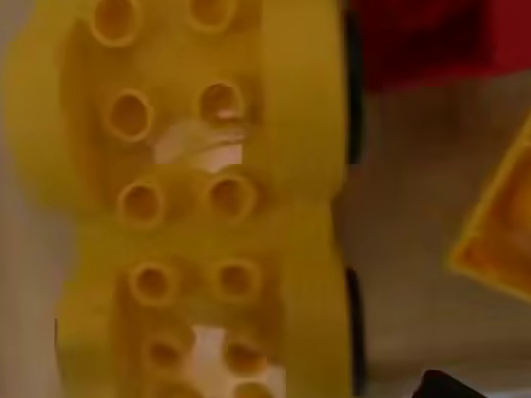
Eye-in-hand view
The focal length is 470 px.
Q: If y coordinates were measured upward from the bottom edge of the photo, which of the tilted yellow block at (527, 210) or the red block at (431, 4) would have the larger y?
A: the red block
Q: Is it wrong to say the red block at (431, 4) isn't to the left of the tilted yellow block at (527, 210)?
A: yes
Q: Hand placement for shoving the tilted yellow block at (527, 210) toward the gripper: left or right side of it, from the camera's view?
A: right
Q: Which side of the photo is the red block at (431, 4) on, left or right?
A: right
